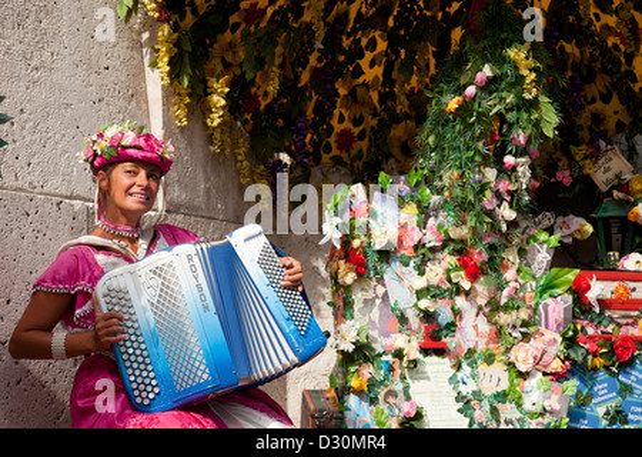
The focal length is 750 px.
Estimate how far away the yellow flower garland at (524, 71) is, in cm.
318.9
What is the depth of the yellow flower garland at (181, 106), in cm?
343.2
